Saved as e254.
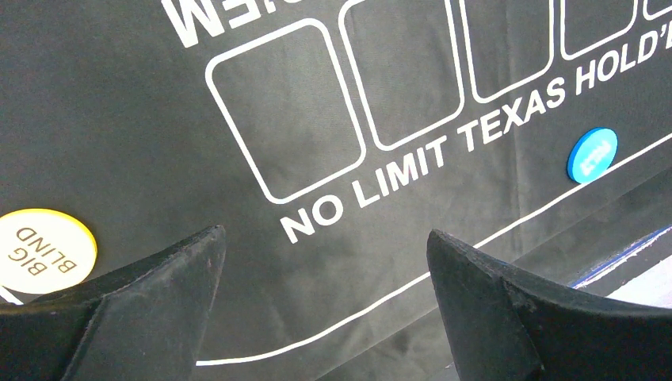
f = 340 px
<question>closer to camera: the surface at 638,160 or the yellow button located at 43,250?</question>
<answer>the yellow button located at 43,250</answer>
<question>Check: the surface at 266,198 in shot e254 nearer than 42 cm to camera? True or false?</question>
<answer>true</answer>
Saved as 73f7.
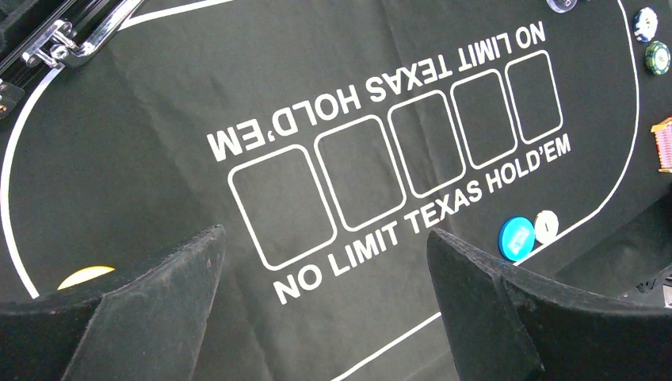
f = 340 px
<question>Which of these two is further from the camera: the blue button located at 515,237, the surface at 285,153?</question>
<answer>The blue button located at 515,237 is further.</answer>
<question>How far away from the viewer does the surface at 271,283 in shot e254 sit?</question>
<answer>It's roughly 24.4 cm from the lens.</answer>
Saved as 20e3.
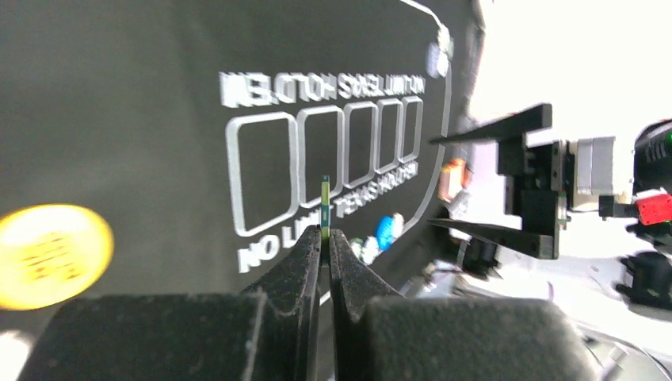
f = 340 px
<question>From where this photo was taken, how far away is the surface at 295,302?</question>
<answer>7.2 cm, roughly.</answer>
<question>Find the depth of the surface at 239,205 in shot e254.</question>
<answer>Depth: 21.2 cm.</answer>
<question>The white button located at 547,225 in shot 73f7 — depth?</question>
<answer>Estimated at 40.6 cm.</answer>
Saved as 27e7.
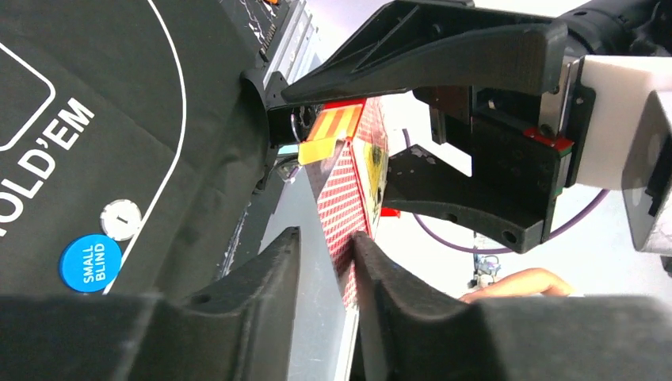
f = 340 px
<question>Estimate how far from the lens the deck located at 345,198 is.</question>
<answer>Roughly 13.5 cm from the viewpoint.</answer>
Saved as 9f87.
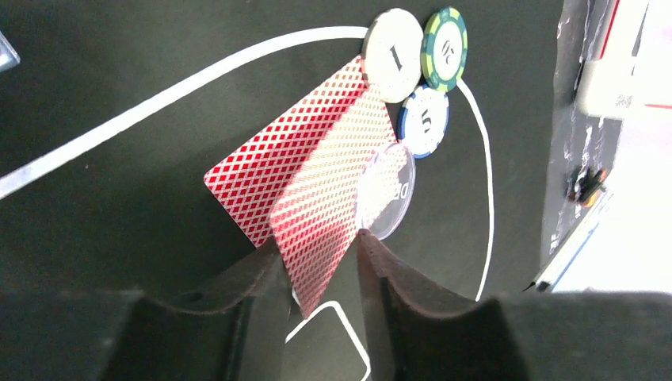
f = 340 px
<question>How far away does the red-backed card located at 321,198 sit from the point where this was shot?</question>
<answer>Maybe 13.9 cm.</answer>
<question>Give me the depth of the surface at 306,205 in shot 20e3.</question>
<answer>The depth is 34.0 cm.</answer>
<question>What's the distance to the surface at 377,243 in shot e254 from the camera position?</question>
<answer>The depth is 26.1 cm.</answer>
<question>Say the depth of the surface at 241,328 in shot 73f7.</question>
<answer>I'd say 28.8 cm.</answer>
